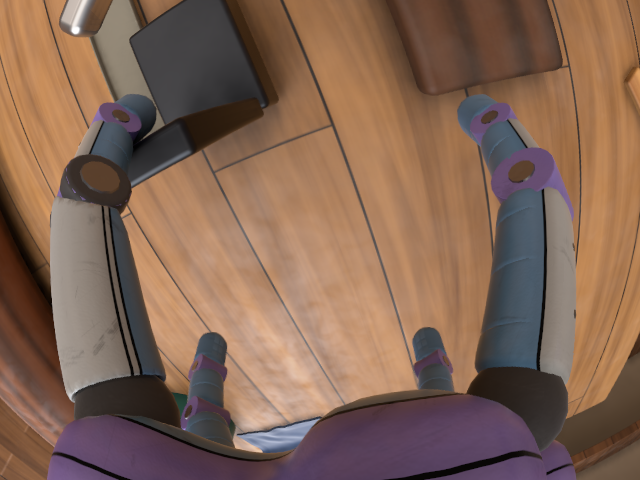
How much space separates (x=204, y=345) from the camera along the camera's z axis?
195mm

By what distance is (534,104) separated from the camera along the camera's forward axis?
0.201m

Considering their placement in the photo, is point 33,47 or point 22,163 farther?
point 22,163

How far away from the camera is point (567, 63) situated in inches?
6.96

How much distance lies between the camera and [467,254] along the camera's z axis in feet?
0.905

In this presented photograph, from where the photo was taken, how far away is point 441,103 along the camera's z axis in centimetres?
21.3

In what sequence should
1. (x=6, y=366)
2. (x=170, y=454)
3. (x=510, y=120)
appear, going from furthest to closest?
(x=6, y=366), (x=510, y=120), (x=170, y=454)

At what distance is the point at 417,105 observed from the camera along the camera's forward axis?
0.708ft

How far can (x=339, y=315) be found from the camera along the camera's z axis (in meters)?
0.324

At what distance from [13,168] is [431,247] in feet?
1.704

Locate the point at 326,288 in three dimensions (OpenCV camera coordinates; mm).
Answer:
(6, 48, 307)

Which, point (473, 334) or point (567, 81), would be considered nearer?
point (567, 81)

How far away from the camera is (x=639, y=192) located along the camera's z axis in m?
0.218

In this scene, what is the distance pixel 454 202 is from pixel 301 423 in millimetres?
407

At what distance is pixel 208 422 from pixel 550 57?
313 millimetres

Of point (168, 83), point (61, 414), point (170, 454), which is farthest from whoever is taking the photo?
point (61, 414)

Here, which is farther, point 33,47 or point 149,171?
point 33,47

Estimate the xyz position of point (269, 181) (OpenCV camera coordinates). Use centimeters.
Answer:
(-4.2, -4.9, 25.6)

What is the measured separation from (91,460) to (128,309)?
0.033 m

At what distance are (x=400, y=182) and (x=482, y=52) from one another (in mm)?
123

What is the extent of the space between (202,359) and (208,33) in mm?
212

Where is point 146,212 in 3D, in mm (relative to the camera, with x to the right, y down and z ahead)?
(-175, -28, 280)

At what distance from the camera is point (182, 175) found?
258 mm
